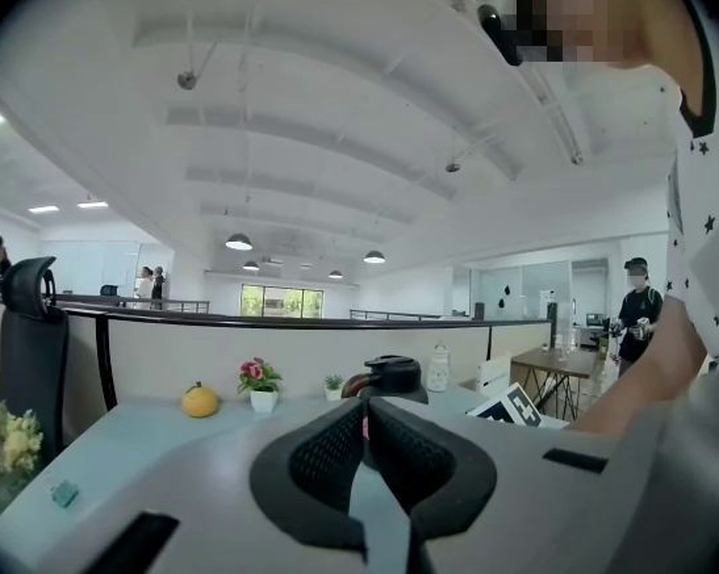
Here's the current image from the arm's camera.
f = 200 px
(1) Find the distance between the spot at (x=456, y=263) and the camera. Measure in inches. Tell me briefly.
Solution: Relative to the camera, the spot at (x=456, y=263) sits at a depth of 168.3 in.
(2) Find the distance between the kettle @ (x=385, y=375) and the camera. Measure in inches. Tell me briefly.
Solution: Relative to the camera, the kettle @ (x=385, y=375) sits at a depth of 12.7 in.
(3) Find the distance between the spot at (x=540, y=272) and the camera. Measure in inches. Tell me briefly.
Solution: Relative to the camera, the spot at (x=540, y=272) sits at a depth of 145.0 in.
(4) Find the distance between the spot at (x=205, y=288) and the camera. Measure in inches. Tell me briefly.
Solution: Relative to the camera, the spot at (x=205, y=288) sits at a depth of 195.7 in.
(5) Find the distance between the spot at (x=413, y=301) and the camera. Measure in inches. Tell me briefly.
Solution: Relative to the camera, the spot at (x=413, y=301) sits at a depth of 203.1 in.
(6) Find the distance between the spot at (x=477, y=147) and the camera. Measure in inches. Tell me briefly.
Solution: Relative to the camera, the spot at (x=477, y=147) sits at a depth of 90.6 in.
